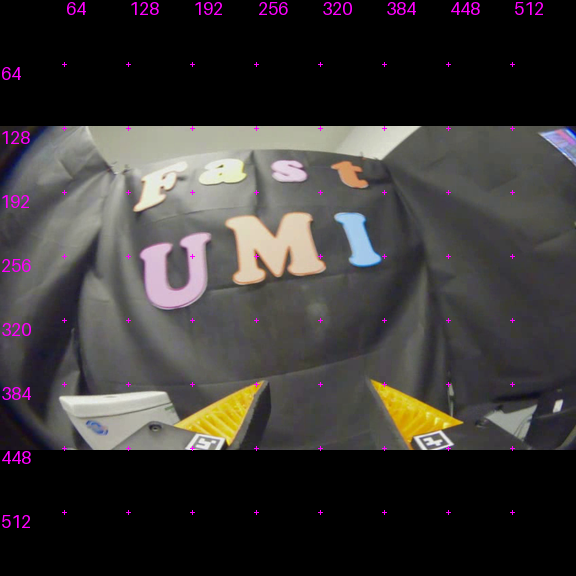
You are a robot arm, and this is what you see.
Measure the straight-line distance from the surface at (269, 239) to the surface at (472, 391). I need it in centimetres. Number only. 108.3
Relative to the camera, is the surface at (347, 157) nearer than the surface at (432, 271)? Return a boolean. False
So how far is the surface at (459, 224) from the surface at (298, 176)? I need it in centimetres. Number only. 75.4
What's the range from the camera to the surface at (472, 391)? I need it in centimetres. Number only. 58.0
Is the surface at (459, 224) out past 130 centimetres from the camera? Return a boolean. False
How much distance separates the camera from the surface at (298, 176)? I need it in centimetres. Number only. 90.1
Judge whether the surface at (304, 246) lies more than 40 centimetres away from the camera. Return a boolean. True
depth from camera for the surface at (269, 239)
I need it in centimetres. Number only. 77.3
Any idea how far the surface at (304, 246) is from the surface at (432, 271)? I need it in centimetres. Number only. 57.4
